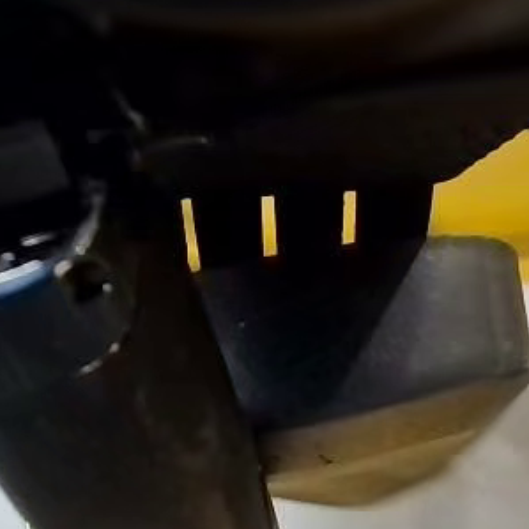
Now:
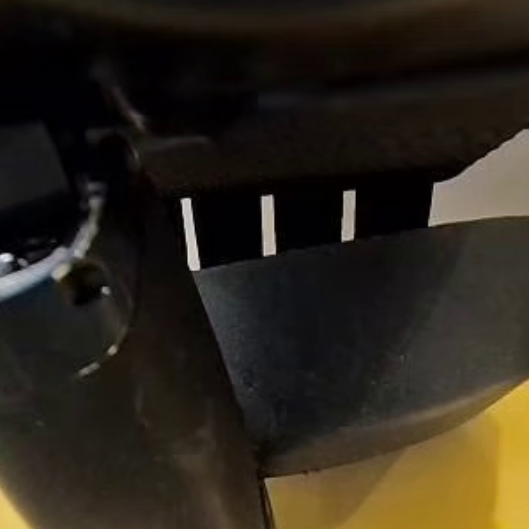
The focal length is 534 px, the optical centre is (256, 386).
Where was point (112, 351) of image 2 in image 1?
on the gripper
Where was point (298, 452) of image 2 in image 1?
on the gripper
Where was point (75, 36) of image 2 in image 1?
on the gripper
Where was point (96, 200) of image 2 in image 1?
on the gripper
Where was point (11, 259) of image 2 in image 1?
on the gripper
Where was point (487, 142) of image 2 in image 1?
on the gripper
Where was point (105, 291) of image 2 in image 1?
on the gripper
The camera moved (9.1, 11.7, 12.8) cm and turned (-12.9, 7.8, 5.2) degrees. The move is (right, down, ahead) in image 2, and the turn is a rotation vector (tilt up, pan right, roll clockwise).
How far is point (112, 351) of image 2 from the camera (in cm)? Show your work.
Same point in image 1: it moves with the camera, so can't triangulate
Depth ~ 5.7 cm
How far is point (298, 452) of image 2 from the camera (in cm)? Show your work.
Same point in image 1: it moves with the camera, so can't triangulate
Depth ~ 10.4 cm
